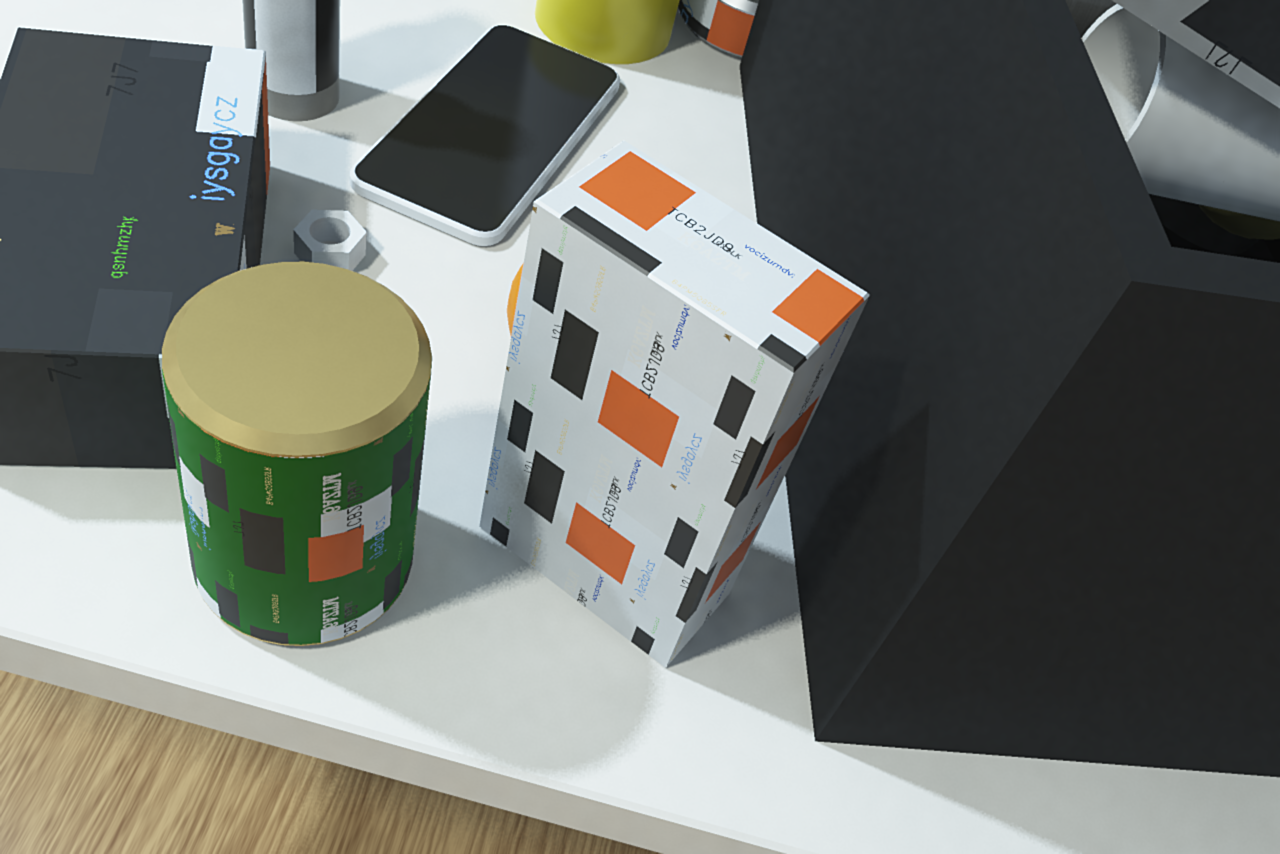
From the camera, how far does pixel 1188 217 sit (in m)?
0.588

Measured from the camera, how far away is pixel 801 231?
51.4cm

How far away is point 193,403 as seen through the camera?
328 millimetres

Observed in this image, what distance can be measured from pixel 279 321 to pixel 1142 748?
32.3cm

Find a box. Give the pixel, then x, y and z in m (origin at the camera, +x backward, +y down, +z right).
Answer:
(654, 393), at (-0.349, -0.009, 0.004)

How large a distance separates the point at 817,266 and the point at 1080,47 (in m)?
0.087

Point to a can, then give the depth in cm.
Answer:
[298, 446], 32.6 cm

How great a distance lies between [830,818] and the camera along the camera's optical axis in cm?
40.5

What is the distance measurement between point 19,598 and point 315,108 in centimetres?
27.4

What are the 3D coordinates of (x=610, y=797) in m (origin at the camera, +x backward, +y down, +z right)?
(-0.395, 0.119, -0.009)

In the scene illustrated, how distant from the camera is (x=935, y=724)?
0.413m

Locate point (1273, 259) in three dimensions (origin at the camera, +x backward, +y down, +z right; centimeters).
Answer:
(-65.5, -8.9, 33.8)

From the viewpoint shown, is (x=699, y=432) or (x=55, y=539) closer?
(x=699, y=432)

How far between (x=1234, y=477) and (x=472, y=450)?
269 mm

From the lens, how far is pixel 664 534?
0.384m

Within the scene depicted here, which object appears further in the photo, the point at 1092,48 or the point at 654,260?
the point at 1092,48

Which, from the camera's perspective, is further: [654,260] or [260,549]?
[260,549]

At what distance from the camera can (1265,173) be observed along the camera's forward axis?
46.0cm

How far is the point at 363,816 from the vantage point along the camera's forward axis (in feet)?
3.573
